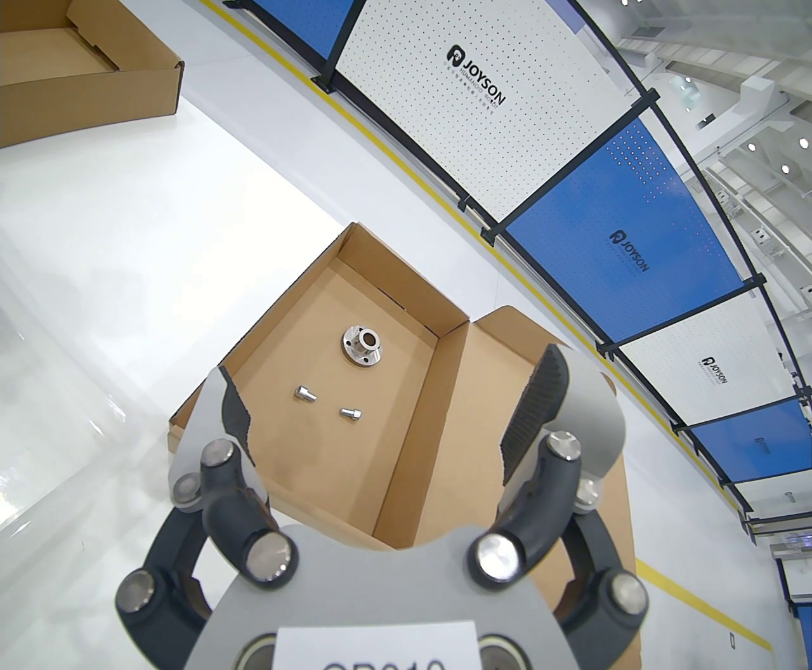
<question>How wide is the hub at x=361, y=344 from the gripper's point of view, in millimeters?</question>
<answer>Maybe 46 millimeters.</answer>
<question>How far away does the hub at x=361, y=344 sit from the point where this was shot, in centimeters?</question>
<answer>Depth: 35 centimeters.</answer>
